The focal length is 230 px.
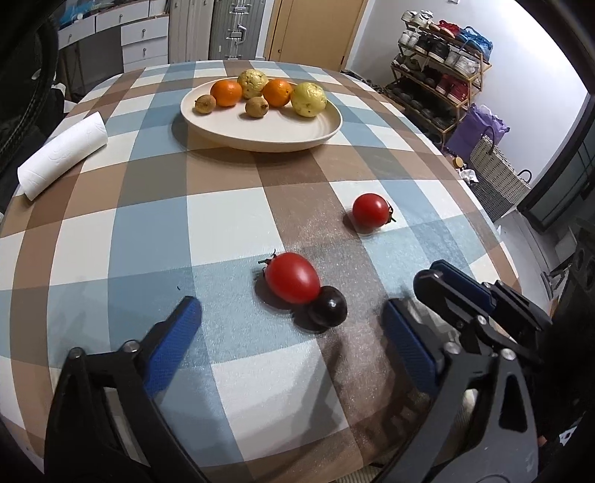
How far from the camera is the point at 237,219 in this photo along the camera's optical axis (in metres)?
0.170

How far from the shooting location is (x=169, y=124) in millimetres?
227

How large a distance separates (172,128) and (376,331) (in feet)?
0.942

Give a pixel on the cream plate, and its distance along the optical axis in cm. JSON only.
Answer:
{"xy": [282, 130], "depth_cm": 24.9}

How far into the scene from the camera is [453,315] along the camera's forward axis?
4.19 inches

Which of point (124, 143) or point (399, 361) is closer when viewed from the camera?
point (399, 361)

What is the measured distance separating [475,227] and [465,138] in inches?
45.51

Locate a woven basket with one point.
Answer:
[498,178]

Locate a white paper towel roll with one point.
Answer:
(63, 159)

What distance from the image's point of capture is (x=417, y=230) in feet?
0.682

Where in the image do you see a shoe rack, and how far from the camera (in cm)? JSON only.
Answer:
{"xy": [442, 86], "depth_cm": 97.7}

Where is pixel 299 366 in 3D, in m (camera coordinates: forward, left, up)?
(0.120, -0.004, -0.079)

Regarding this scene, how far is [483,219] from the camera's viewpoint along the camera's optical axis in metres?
0.263

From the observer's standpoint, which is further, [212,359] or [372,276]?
[372,276]

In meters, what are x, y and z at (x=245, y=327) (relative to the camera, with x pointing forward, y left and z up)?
(0.127, 0.028, -0.056)

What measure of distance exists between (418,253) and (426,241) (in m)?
0.023

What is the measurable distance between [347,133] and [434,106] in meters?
1.464

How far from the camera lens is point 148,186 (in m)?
0.170

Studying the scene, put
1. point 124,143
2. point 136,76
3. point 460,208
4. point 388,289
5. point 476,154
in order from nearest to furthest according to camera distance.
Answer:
point 388,289, point 124,143, point 460,208, point 136,76, point 476,154

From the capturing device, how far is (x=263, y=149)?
0.196 meters

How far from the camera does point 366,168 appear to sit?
0.246 m

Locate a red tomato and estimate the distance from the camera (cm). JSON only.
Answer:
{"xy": [292, 277], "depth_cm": 12.7}
